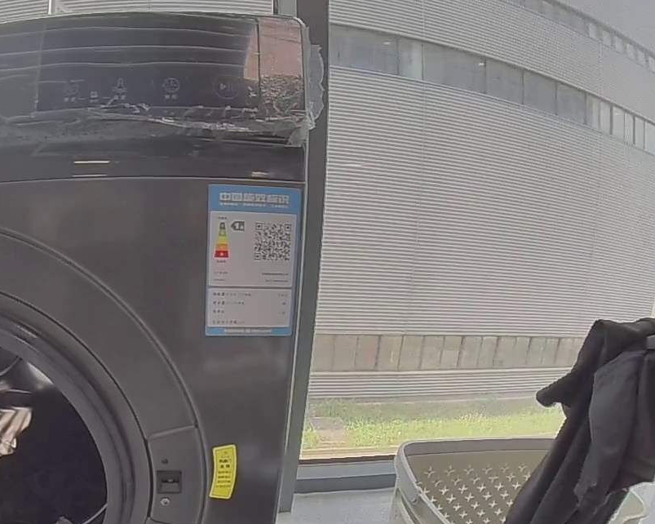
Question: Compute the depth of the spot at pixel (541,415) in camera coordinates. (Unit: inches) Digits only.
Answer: 53.3

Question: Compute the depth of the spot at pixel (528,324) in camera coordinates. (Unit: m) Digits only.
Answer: 1.248

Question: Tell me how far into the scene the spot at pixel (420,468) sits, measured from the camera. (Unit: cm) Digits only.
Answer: 69.1

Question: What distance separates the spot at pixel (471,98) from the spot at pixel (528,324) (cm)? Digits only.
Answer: 63.5

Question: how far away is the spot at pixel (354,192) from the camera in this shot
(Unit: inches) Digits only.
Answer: 39.9

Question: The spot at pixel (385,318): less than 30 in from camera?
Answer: No

